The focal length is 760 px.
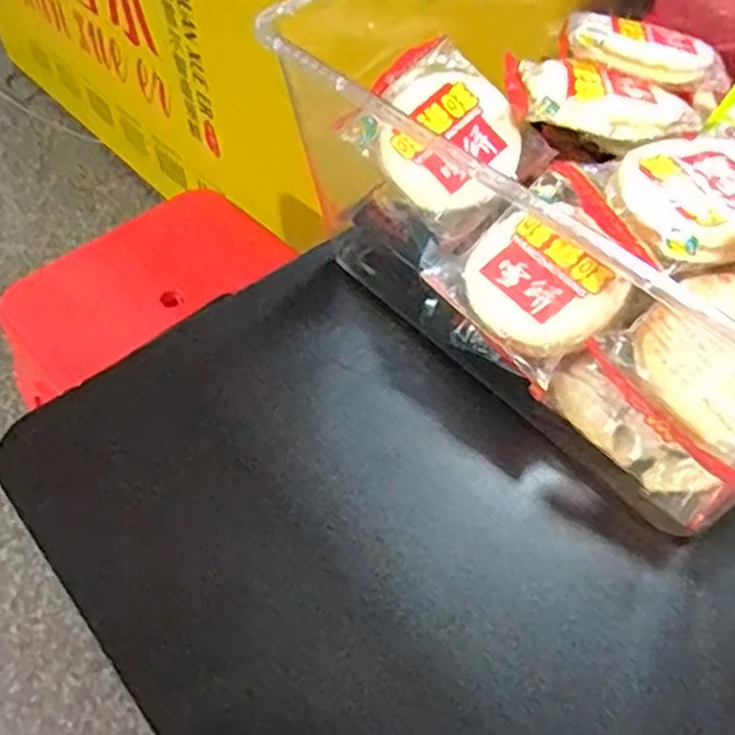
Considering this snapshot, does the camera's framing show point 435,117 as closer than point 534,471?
No

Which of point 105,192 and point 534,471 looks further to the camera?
point 105,192

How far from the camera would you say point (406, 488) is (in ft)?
1.189

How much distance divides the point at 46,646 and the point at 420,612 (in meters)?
0.912

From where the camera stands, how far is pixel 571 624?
0.320m

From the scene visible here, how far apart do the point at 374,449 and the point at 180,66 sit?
0.871 metres

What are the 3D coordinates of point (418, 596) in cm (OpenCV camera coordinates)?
(2.2, 9.9, 32.7)

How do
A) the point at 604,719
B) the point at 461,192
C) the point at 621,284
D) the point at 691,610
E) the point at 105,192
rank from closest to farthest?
the point at 604,719, the point at 691,610, the point at 621,284, the point at 461,192, the point at 105,192

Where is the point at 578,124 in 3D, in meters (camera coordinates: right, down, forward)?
(0.109, -0.126, 0.398)

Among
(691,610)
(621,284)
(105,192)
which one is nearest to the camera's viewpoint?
(691,610)

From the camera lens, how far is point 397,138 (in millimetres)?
407

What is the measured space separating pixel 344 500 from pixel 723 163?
0.811 feet

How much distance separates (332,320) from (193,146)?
86.3 cm

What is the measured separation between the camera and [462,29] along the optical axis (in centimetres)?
52.9

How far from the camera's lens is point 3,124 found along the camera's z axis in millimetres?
1942

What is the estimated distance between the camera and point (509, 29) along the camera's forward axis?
0.537 metres

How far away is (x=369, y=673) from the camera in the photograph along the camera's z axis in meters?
0.308

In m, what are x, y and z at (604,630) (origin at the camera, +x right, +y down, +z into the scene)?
(0.098, 0.109, 0.318)

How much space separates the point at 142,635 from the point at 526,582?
0.169 m

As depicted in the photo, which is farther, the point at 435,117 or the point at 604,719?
the point at 435,117

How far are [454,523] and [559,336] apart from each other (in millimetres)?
99

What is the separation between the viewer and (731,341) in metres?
0.340

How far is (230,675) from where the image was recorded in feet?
1.025
